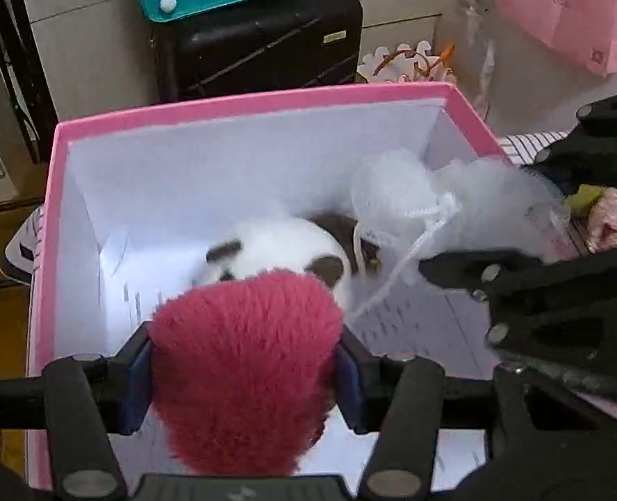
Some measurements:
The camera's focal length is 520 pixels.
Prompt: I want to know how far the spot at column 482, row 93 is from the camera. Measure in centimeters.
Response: About 122.4cm

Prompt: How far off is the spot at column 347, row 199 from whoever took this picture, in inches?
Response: About 12.2in

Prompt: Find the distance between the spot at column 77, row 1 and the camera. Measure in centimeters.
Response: About 75.4cm

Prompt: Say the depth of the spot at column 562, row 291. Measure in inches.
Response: About 5.7in

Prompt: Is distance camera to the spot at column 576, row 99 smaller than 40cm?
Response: Nope

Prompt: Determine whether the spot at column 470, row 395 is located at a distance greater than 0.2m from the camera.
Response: Nope

